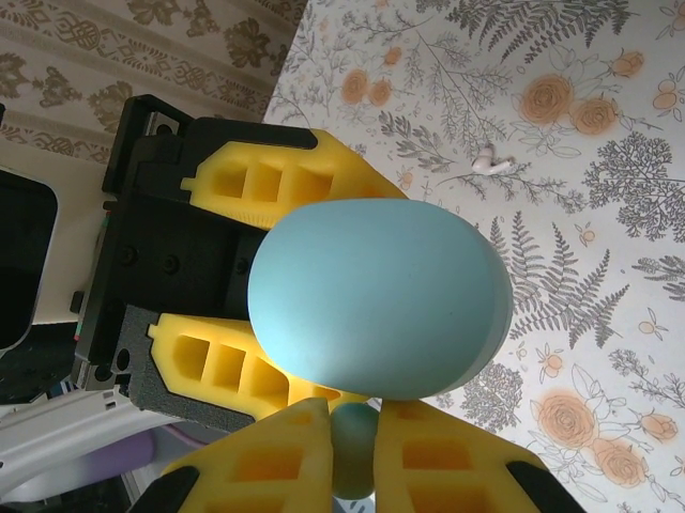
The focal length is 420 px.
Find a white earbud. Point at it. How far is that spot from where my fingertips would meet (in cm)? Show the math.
Where the fingertips would meet: at (350, 415), depth ≈ 9.3 cm
White earbud: at (482, 166), depth ≈ 35.8 cm
Forward = object depth - fingertip depth = 35.8 - 9.3 = 26.5 cm
Right of the fingertips ≈ 11.6 cm
Down from the fingertips ≈ -11.3 cm
Total distance = √(forward² + right² + down²) = √(26.5² + 11.6² + (-11.3)²) = 31.1 cm
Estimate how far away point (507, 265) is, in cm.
35.0
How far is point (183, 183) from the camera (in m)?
0.12
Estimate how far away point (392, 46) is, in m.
0.44
